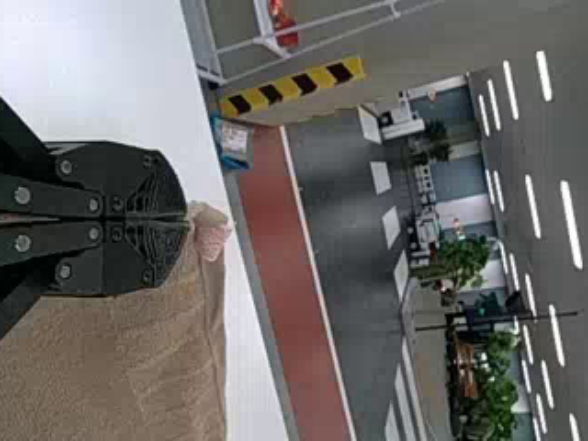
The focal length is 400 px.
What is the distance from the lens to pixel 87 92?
0.344 m

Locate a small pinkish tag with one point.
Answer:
(212,241)

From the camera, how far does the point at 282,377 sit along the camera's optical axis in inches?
90.53

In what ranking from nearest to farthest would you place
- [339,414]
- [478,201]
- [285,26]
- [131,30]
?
[131,30] < [285,26] < [339,414] < [478,201]

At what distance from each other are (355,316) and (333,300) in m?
0.654

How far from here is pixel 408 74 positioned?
2.131 meters

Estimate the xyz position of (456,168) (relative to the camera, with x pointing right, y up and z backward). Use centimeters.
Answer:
(383.2, 123.4, -912.6)

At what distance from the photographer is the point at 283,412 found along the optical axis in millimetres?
2236

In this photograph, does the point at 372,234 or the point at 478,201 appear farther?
the point at 478,201

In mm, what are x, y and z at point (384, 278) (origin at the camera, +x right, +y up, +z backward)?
(1332, -845, -5743)

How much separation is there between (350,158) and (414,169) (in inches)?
191.37

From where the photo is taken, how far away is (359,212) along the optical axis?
500.5 centimetres

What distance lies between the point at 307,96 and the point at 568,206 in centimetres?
492.5

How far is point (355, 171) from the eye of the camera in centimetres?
532.4

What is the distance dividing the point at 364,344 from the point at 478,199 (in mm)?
6329

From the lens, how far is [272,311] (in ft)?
7.752

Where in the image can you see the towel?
(114, 359)

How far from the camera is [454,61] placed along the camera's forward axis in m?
2.081

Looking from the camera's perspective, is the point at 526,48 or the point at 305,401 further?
the point at 305,401
